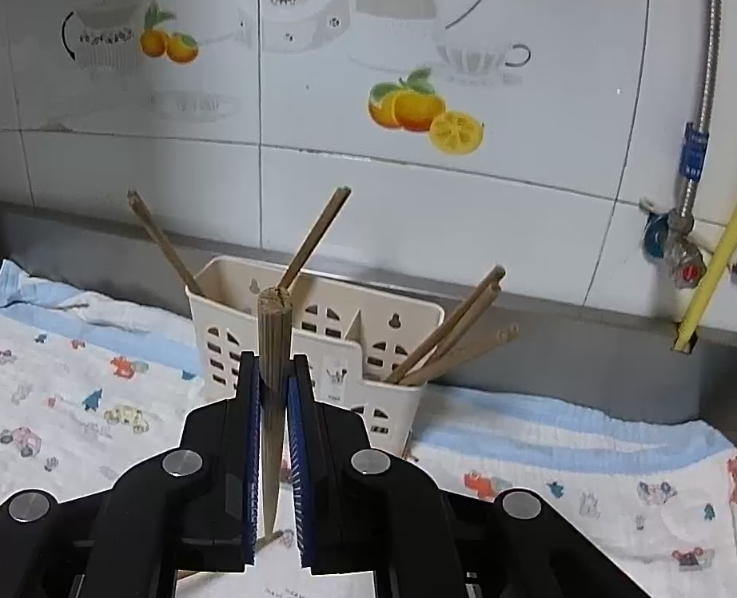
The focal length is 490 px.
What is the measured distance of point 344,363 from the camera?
35.0 centimetres

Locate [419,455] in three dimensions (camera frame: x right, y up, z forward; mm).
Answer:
(50, -142, 434)

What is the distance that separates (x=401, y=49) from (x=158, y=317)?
0.374m

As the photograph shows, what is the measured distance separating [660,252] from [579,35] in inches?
8.03

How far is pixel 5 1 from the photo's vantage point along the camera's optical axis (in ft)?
1.217

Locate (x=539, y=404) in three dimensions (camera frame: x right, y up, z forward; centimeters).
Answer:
(18.1, -11.1, 48.6)

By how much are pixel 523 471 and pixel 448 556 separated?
407mm

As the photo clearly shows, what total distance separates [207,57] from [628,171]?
392 millimetres

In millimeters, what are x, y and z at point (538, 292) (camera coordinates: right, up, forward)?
(166, 3, 461)

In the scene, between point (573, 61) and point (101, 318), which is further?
point (101, 318)

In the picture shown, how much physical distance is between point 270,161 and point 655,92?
1.174ft

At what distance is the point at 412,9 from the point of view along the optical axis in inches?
13.50

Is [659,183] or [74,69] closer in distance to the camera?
[659,183]

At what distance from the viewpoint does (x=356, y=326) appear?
401 mm

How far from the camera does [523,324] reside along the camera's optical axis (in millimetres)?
453

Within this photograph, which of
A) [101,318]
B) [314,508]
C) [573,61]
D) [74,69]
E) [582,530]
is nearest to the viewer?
[314,508]

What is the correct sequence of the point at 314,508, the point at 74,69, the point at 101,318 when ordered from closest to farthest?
the point at 314,508, the point at 74,69, the point at 101,318

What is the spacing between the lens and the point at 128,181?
0.480 metres

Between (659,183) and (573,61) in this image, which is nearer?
(573,61)

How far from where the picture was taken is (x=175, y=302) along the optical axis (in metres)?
0.518

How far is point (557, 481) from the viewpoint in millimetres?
415

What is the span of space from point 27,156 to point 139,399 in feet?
1.128

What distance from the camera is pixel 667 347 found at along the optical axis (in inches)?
17.19
